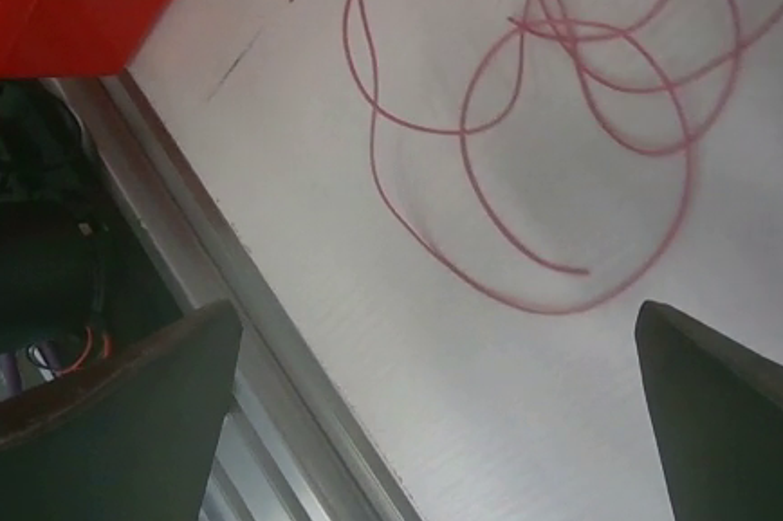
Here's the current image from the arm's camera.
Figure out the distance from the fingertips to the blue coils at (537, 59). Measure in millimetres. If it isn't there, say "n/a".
n/a

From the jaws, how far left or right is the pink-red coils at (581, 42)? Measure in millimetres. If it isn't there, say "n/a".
Right 40mm

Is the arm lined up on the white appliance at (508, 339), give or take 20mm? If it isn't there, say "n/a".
n/a

